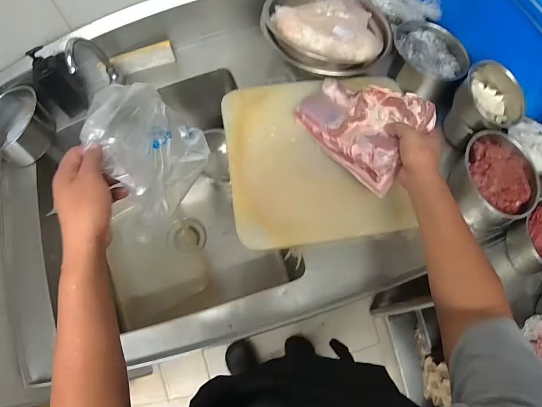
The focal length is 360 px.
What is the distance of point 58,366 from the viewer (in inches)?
11.36

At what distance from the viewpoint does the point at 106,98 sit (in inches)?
15.39

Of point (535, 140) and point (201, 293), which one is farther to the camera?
point (201, 293)

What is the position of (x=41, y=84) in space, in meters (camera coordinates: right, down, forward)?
(-0.519, -0.293, 0.672)

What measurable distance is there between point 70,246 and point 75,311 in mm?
64

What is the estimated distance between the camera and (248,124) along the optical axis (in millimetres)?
679

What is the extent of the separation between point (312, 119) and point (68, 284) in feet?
1.626

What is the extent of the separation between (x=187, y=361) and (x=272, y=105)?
3.327 feet

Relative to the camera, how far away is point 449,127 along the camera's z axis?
692 millimetres

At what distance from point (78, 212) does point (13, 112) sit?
0.633 metres

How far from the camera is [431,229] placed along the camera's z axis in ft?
1.427

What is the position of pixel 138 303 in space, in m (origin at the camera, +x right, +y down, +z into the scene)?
(-0.358, 0.267, 0.897)

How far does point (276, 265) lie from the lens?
37.44 inches

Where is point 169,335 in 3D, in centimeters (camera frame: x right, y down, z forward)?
(-18.1, 23.5, 59.1)

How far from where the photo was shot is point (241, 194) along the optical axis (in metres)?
0.639

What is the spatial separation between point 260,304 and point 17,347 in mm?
508

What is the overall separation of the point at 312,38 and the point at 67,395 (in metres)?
0.623

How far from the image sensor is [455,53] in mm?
695

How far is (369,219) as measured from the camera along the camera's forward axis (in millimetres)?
631
